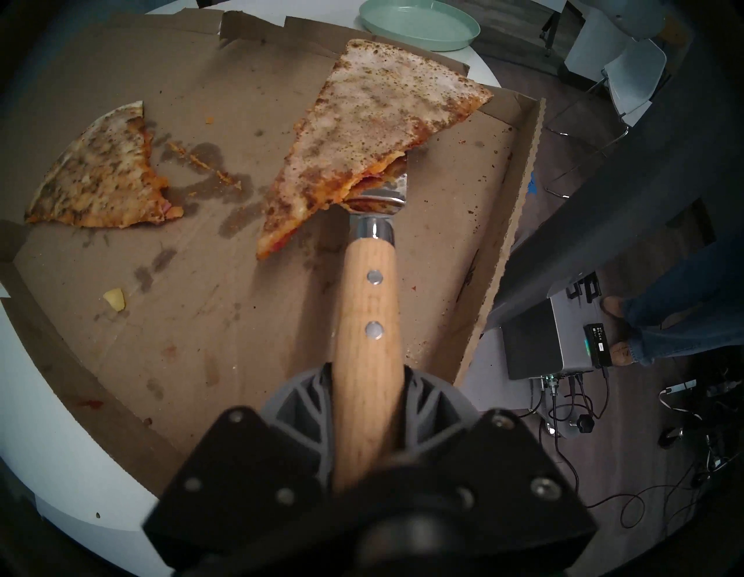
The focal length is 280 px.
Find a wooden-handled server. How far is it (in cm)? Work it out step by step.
Location: (368, 355)
Edges: (338, 323), (399, 325)
Size in the image = sqrt((399 - 338)^2 + (325 - 323)^2) = 61 px
Physical size: about 2.5 cm
Distance = focal length * physical size / size in the image = 280 * 2.5 / 61 = 11.5 cm
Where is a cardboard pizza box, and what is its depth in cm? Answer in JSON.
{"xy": [215, 325], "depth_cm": 18.9}
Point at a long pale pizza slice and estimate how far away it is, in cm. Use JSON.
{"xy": [386, 97], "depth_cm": 15.8}
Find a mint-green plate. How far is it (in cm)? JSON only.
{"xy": [430, 25], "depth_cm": 38.2}
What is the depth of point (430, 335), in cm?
19.7
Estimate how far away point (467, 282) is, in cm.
21.1
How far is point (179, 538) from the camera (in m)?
0.040
